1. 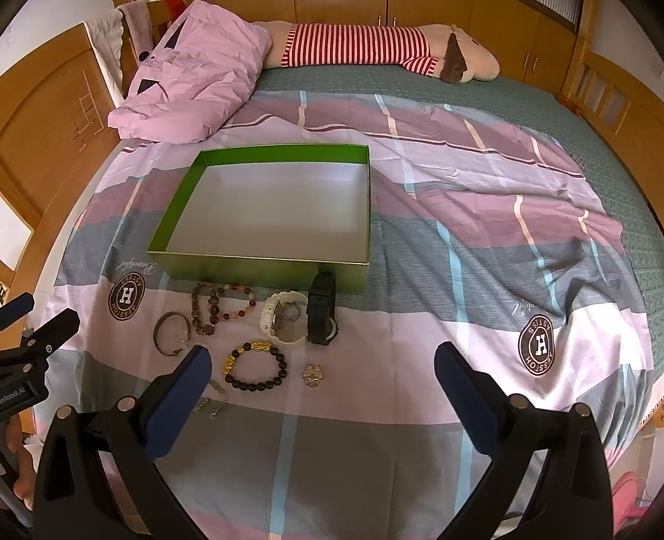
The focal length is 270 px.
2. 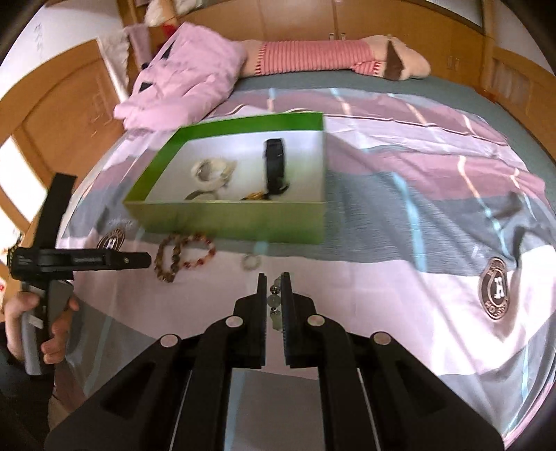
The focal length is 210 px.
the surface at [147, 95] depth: 49.8 cm
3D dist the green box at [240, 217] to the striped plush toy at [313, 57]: 88.2 cm
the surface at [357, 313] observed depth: 19.0 cm
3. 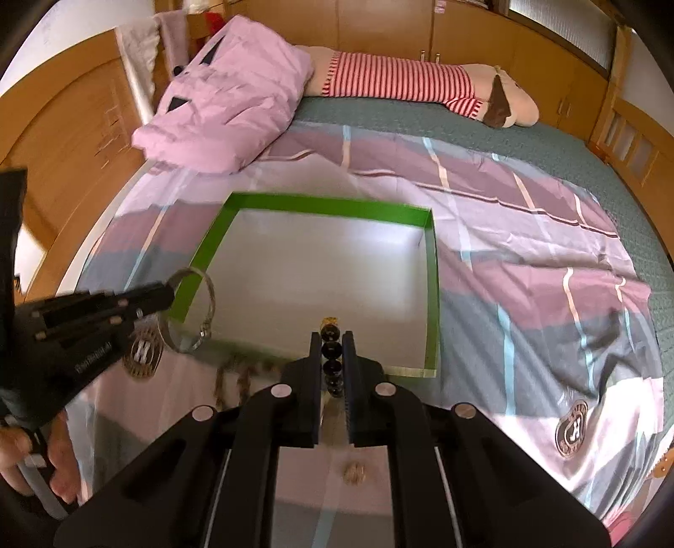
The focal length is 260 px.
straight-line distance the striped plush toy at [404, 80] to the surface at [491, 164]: 45.6 cm
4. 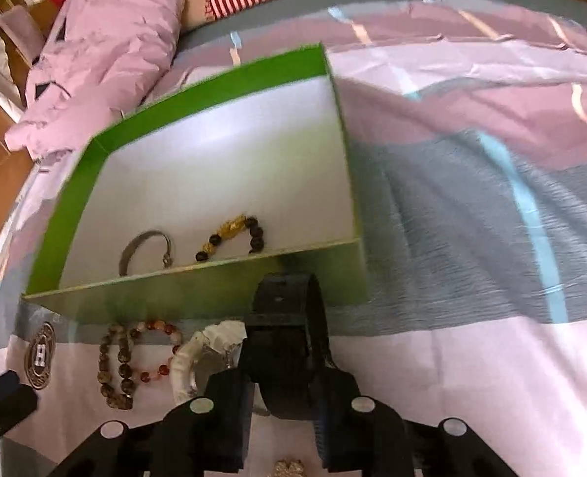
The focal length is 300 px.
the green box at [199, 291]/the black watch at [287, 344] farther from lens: the green box
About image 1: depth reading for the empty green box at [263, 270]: 28.7 cm
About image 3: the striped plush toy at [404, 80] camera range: 66.8 cm
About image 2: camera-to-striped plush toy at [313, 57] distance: 70.2 cm
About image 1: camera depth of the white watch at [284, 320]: 30.8 cm
